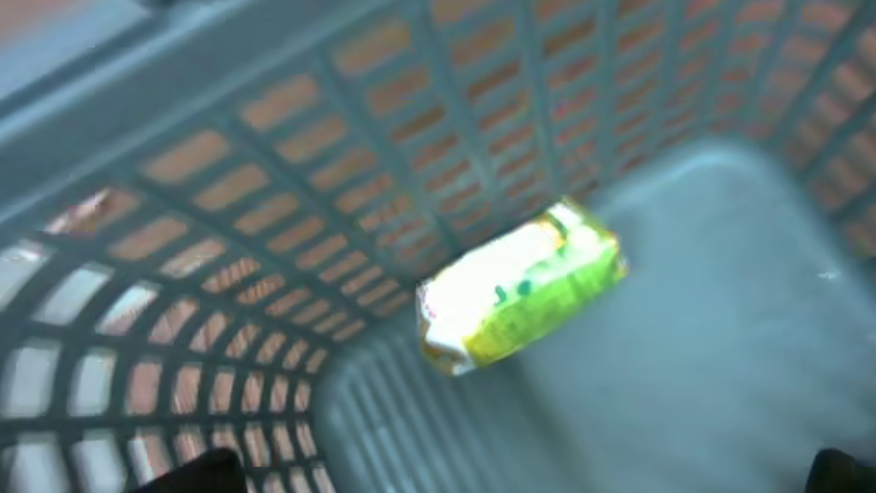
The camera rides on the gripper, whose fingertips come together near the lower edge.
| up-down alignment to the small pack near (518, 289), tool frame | 6.2 cm down |
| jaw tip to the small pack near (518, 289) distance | 21.5 cm |
